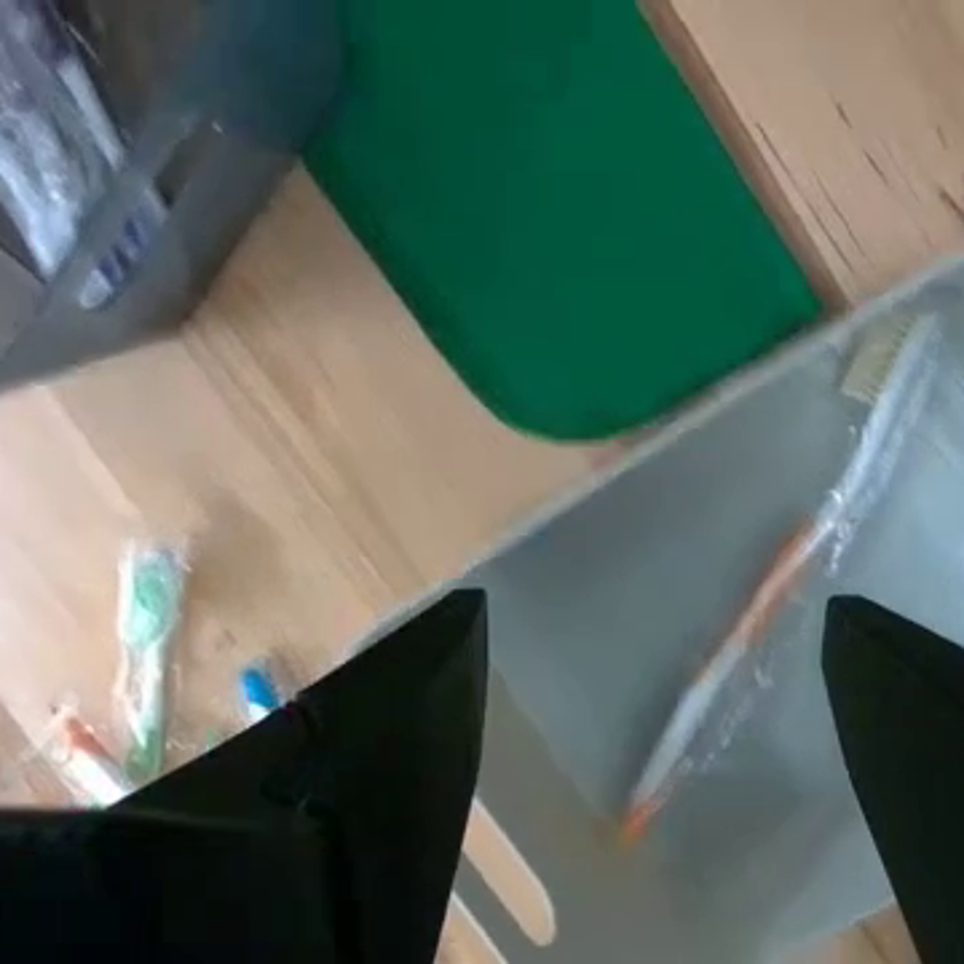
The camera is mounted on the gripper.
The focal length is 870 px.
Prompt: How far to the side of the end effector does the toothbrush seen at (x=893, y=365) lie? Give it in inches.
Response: Right: 2.8in.

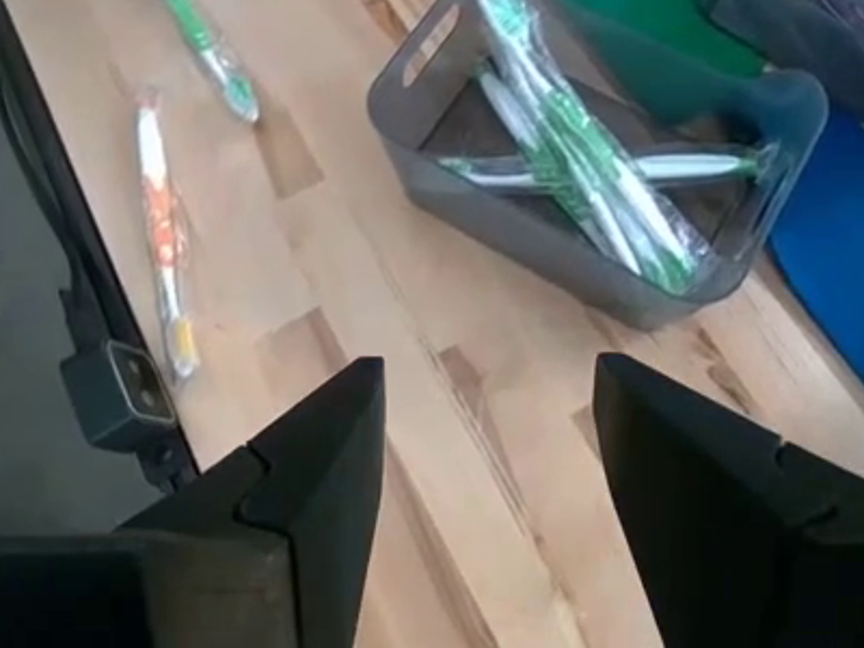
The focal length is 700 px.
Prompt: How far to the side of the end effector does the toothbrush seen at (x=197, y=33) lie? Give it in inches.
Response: Left: 6.6in.

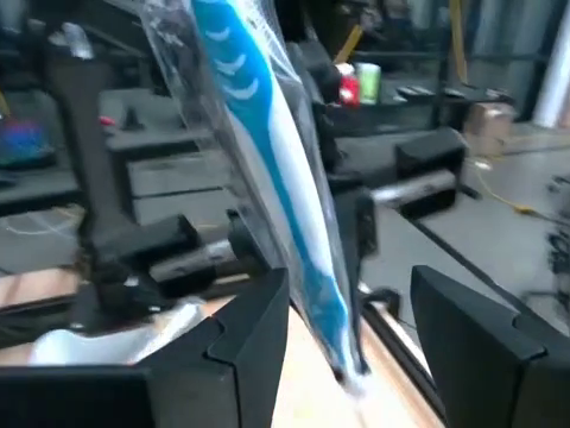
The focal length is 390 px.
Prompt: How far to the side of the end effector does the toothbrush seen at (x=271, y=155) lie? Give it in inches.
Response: Left: 1.0in.

